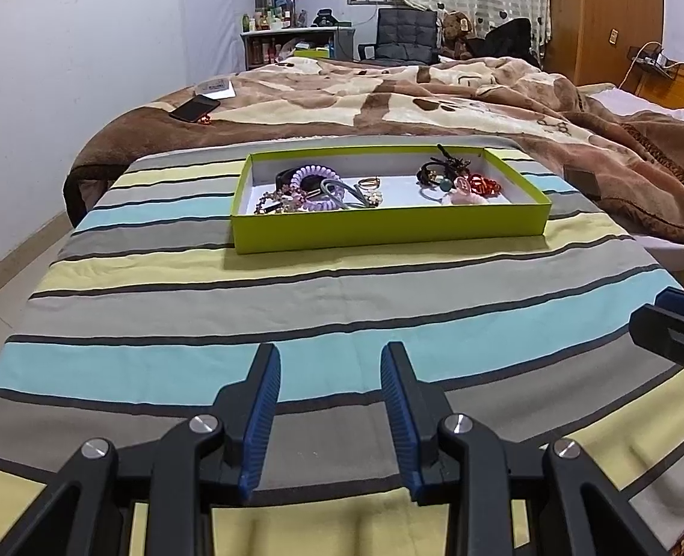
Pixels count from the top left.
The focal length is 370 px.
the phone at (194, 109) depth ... 85.1 cm
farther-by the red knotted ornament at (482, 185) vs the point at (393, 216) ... 8.1 cm
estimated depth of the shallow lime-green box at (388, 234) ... 28.6 cm
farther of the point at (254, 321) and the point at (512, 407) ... The point at (254, 321)
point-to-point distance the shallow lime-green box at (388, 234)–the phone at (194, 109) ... 81.7 cm
